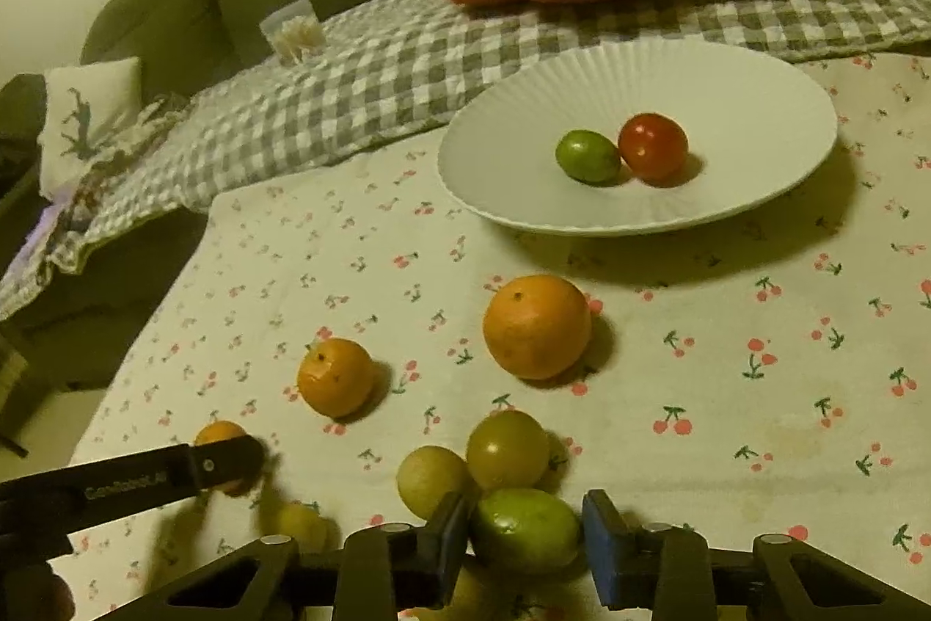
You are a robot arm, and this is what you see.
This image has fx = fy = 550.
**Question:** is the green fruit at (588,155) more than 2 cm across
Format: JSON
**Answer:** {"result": true}

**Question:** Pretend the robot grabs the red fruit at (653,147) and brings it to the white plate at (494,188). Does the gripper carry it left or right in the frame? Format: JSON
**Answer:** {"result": "left"}

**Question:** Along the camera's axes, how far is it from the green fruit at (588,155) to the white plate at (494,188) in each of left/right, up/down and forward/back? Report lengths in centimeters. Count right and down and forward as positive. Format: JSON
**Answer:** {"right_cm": -4.7, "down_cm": 2.0, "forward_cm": -0.5}

